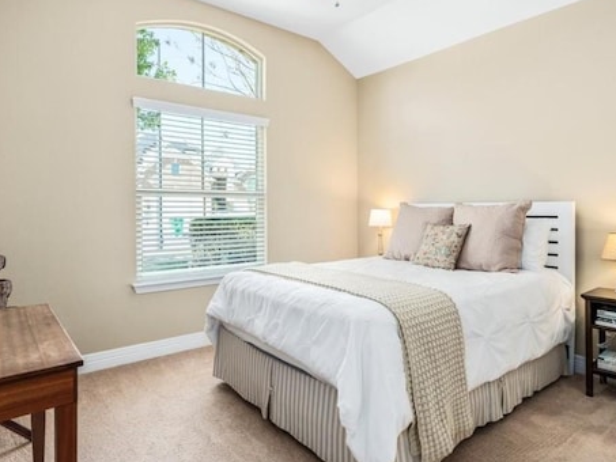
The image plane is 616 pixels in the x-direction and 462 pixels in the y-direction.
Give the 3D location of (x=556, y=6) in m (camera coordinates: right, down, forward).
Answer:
(1.92, -1.74, 3.09)

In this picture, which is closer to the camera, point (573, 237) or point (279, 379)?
point (279, 379)

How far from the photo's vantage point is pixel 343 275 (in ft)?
8.79

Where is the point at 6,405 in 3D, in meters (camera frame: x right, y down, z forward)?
(-0.82, 0.48, 1.27)

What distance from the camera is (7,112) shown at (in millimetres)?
3071

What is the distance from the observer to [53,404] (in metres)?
1.34

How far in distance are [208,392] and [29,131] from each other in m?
2.20

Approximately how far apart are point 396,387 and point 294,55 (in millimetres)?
3705

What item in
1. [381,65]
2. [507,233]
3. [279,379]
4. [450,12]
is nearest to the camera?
[279,379]

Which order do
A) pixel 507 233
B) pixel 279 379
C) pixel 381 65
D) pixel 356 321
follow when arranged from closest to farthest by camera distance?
pixel 356 321 → pixel 279 379 → pixel 507 233 → pixel 381 65

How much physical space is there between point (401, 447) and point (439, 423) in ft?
0.66

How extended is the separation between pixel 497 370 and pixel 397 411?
0.85m

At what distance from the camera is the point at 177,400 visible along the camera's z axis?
2.89 meters

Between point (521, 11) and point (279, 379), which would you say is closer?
point (279, 379)

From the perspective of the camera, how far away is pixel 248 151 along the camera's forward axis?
421 cm

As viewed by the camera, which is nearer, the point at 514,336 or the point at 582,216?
the point at 514,336

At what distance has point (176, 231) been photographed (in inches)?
151

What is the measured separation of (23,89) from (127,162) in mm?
807

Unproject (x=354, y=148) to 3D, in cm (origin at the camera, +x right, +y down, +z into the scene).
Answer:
(56, -98, 501)

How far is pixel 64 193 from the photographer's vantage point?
329cm

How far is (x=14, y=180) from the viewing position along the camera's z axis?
122 inches

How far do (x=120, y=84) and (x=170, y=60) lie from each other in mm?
540

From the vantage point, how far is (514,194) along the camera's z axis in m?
3.48
